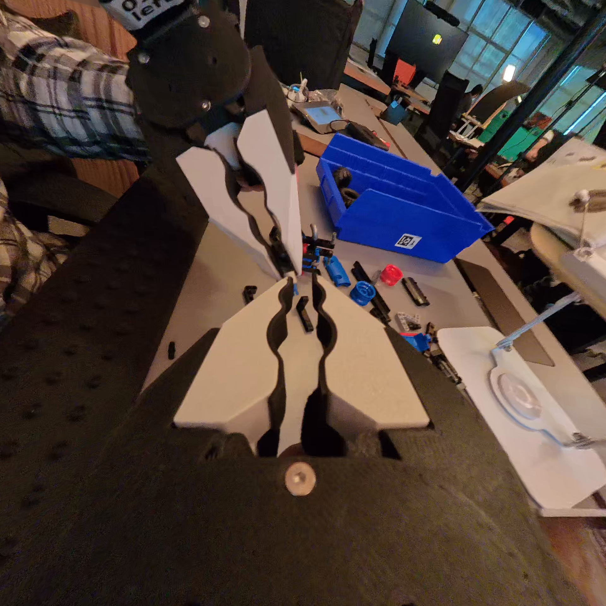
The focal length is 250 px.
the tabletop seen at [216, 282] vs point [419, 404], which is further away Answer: tabletop seen at [216, 282]
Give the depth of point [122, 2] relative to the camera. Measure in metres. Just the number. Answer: 0.116
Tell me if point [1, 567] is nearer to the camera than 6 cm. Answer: no
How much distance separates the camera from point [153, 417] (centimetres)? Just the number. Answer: 6.4
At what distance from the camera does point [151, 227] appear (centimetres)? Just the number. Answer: 29.0
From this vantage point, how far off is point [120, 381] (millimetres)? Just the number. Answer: 188
